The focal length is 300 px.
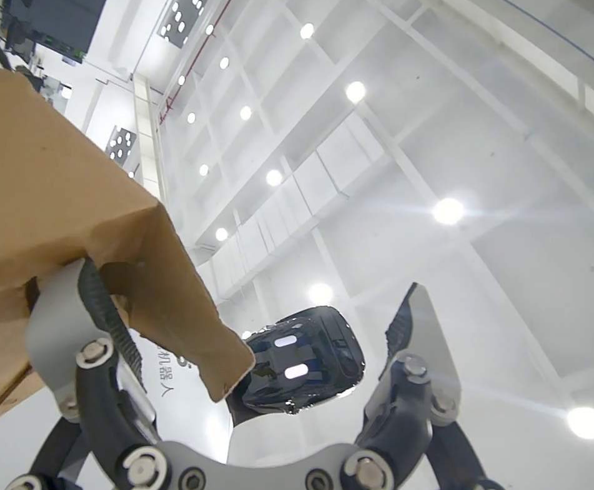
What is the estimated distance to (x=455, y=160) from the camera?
432.1cm

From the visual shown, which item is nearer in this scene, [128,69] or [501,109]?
[501,109]

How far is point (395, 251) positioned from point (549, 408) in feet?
7.910

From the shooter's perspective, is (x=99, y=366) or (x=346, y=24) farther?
(x=346, y=24)

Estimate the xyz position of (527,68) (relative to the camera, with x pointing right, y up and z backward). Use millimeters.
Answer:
(2791, 2140, -3976)

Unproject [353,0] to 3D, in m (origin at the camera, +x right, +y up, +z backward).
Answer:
(0.950, 4.105, -5.394)

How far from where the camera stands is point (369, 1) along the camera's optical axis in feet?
16.960

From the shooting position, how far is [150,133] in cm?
764.2

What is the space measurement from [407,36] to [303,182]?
8.540 feet

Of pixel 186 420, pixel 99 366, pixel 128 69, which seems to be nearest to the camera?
pixel 99 366

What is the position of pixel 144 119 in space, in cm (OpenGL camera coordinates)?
(-393.9, 330.2, -754.2)

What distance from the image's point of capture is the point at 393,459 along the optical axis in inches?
2.47

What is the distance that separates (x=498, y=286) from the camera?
3592 millimetres

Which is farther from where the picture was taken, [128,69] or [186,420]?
[128,69]

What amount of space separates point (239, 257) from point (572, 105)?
17.028ft

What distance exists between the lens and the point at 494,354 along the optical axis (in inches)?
133.68

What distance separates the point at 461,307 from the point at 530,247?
3.144 ft

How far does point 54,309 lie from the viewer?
72 millimetres

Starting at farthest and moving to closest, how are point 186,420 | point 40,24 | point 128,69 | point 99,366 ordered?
point 128,69
point 40,24
point 186,420
point 99,366

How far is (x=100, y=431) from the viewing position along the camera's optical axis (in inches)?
2.30

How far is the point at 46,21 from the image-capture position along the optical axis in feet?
13.124

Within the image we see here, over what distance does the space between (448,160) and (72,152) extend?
16.007 feet

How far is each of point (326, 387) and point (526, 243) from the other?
13.084ft
